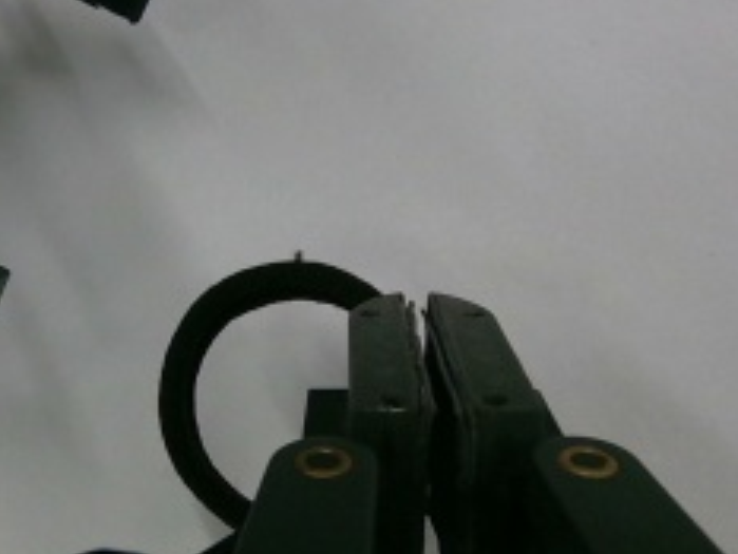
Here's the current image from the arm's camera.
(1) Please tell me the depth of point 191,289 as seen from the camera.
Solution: I'd estimate 0.155 m.
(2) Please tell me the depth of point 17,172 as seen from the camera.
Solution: I'd estimate 0.178 m.
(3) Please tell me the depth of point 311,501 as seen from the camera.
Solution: I'd estimate 0.063 m.
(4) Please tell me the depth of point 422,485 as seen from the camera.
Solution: I'd estimate 0.076 m.
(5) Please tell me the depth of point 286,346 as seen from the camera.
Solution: I'd estimate 0.146 m.
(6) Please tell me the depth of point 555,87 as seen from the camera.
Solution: I'd estimate 0.172 m.
